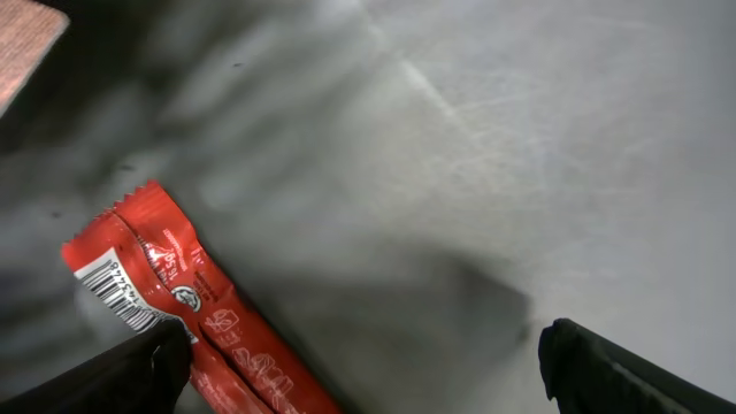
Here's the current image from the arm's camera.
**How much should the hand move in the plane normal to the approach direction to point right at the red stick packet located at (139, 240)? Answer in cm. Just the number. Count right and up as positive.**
-5.8, 2.2

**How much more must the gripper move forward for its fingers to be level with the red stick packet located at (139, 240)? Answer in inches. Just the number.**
0.4

